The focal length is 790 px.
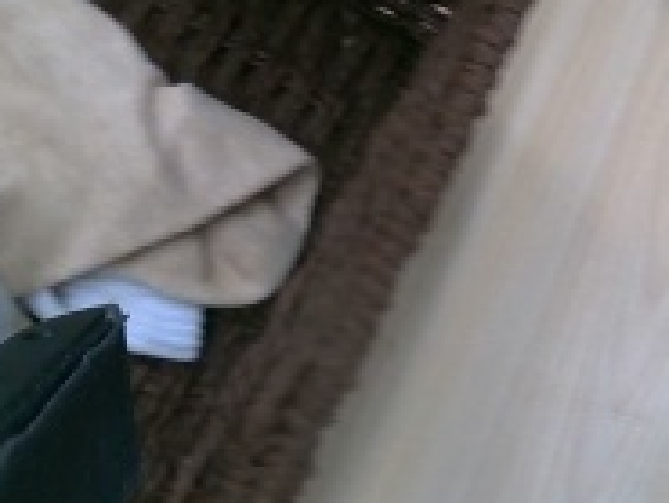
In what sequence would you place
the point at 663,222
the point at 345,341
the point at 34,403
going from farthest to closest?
the point at 663,222 > the point at 345,341 > the point at 34,403

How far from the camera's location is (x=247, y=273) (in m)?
0.225

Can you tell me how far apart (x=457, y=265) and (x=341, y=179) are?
0.048 meters

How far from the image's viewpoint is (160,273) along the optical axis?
0.219m

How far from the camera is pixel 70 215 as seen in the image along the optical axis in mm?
217

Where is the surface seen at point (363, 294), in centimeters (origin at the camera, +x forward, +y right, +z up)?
(13.3, 0.5, -0.7)

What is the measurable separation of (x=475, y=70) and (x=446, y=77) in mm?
24

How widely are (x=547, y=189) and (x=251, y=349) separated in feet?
0.396

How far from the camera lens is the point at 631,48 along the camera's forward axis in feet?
0.988

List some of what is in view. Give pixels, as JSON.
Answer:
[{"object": "basket", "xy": [388, 128]}]

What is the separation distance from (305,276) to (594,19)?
0.171m

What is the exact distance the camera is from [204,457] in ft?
0.701

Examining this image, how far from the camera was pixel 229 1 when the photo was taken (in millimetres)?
264

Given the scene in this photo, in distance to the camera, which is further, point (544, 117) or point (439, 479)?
point (544, 117)

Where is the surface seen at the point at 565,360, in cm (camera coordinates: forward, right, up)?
(26.0, 7.9, -3.7)

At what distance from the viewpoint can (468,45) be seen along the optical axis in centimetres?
15.6

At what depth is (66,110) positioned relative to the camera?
21.8 centimetres
